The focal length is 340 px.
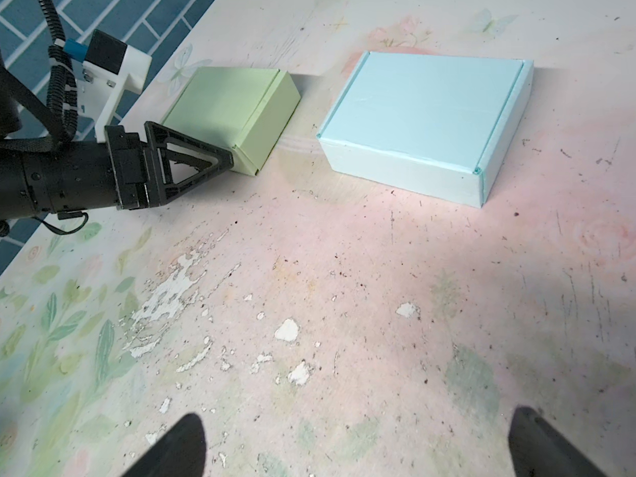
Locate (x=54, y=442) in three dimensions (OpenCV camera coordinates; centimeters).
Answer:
(-25.0, 18.2, 36.2)

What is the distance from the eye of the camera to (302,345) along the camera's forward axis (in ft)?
0.925

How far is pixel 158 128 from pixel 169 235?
5.56 inches

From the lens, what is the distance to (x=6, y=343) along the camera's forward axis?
470 millimetres

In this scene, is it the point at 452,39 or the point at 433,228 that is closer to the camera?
the point at 433,228

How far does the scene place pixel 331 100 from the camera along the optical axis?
1.290 feet

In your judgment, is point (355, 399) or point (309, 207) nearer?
point (355, 399)

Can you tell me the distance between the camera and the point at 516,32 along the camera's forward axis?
1.035 feet

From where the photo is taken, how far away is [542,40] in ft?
0.980

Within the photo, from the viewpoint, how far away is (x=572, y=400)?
0.188 metres

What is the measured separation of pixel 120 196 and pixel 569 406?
0.352 metres

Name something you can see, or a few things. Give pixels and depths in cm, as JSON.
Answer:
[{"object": "green paper box", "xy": [233, 115], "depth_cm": 38.7}, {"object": "blue paper box", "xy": [423, 110], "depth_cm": 27.2}, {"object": "counter", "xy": [383, 255], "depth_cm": 28.2}]

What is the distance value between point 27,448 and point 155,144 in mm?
314

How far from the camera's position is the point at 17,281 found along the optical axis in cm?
52.6

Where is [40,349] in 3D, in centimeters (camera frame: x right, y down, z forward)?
(-31.8, 11.9, 43.5)

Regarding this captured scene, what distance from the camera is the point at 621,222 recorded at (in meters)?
0.212

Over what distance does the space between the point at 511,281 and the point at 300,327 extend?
6.53 inches

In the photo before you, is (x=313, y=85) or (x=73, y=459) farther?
(x=313, y=85)
